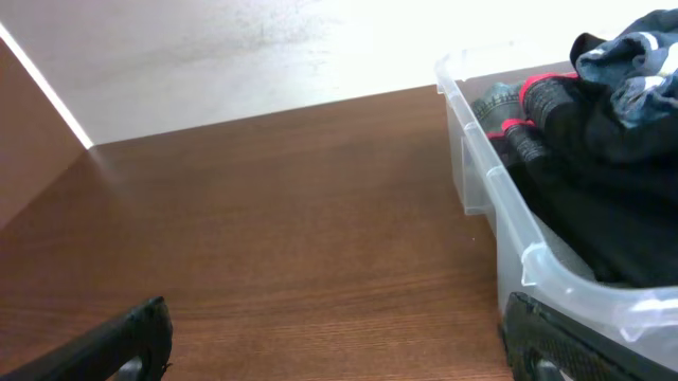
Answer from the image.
Q1. So if I just push forward from here, do I pass within 1.7 in of the container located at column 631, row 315? Return JSON.
A1. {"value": false}

Q2. Tell me the along-axis distance from the gripper's tips to the blue-grey garment located at column 631, row 62. (Unit: inches) No need to be exact. Return JSON.
A2. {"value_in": 6}

Q3. Would you say the end effector should go up or down, in its camera view, to point directly at the blue-grey garment located at column 631, row 62? Return JSON.
A3. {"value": "up"}

Q4. How far is the blue-grey garment located at column 631, row 62 laterally from where the fingertips are? (Unit: inches) No need to be exact. Return JSON. Use signs: + is right.
A4. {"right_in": 7}

